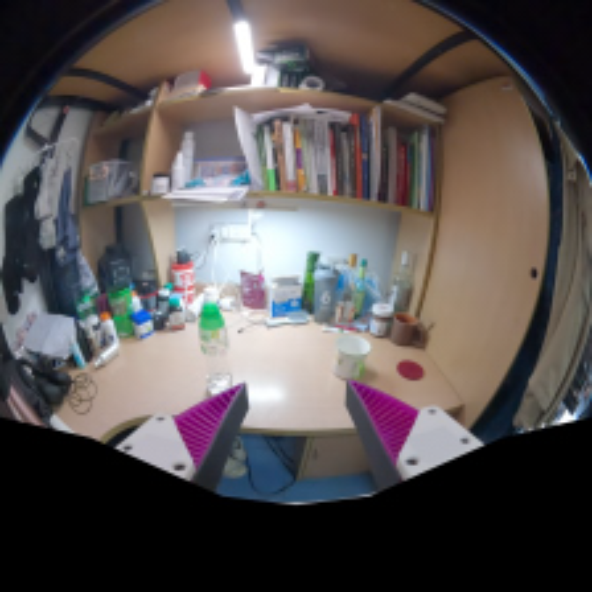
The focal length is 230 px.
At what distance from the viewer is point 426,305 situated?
742mm

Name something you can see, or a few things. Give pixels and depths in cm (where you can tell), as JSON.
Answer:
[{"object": "wooden side panel", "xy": [492, 252]}, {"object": "bookshelf", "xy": [305, 196], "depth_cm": 62.7}, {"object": "green cap", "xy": [212, 326], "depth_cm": 43.1}, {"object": "pale cup", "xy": [352, 350]}, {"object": "light wooden desk", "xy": [278, 376], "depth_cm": 58.8}, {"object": "clear plastic bottle", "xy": [360, 289]}]

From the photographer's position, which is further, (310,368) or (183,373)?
(310,368)

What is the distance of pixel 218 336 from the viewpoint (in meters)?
0.438

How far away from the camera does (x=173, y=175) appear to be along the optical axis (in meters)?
0.589

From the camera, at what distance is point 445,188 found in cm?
58.2

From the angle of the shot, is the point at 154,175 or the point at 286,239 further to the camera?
the point at 286,239

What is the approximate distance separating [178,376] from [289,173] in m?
0.652

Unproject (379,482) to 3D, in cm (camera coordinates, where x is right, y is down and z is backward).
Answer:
(3.6, 8.1, -6.9)

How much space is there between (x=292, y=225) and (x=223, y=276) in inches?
15.90

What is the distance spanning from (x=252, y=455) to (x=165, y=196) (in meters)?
1.260

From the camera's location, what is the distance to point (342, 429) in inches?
17.19

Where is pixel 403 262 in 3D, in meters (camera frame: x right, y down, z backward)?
(0.398, -0.120, -0.795)

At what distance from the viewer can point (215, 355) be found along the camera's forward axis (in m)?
0.444

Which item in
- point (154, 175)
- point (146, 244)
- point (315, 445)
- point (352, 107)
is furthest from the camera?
point (146, 244)

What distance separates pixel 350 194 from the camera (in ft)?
2.187

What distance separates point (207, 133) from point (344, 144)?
590mm

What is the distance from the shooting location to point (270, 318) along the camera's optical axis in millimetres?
869
